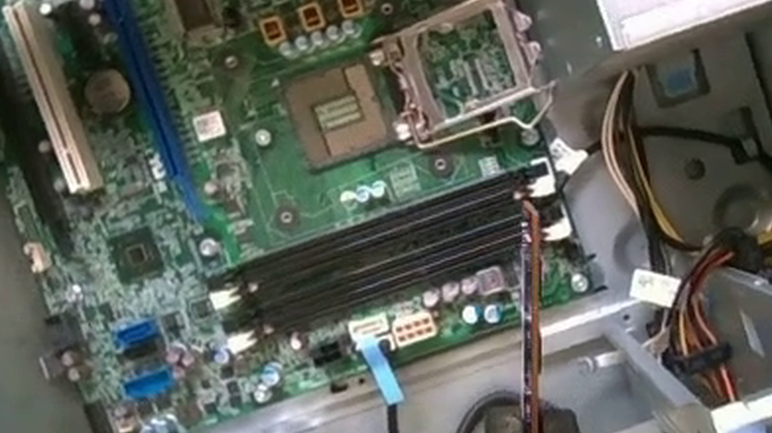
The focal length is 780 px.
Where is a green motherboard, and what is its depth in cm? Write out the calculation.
Pixel: (288, 69)
Endpoints: (15, 211), (531, 47)
Apparent size = sqrt((531 - 15)^2 + (211 - 47)^2) = 541 px
Actual size ≈ 24.8 cm
Depth = focal length * actual size / apparent size = 780 * 24.8 / 541 = 35.8 cm
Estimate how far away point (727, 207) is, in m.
0.377
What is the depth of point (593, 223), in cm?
37.4
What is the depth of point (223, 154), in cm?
35.9
